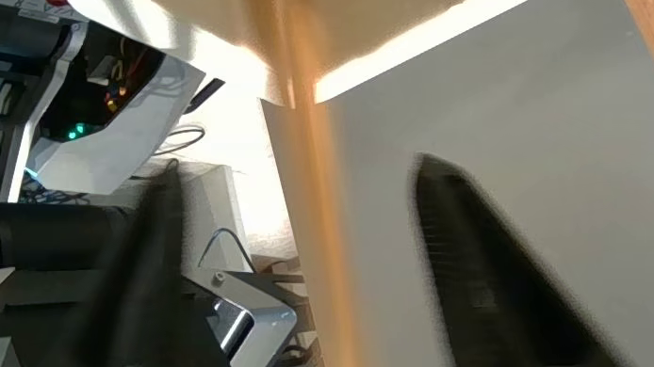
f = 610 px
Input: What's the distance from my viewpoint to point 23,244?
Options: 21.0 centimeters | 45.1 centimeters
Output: 45.1 centimeters
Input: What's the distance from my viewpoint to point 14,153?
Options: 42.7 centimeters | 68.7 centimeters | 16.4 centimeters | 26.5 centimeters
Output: 68.7 centimeters
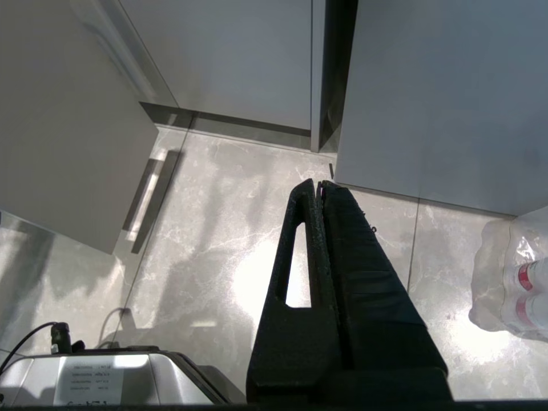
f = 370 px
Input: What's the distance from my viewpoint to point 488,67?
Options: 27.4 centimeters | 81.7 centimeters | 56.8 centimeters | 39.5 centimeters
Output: 39.5 centimeters
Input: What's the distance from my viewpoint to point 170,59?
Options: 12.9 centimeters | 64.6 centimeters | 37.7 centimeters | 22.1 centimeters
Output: 64.6 centimeters
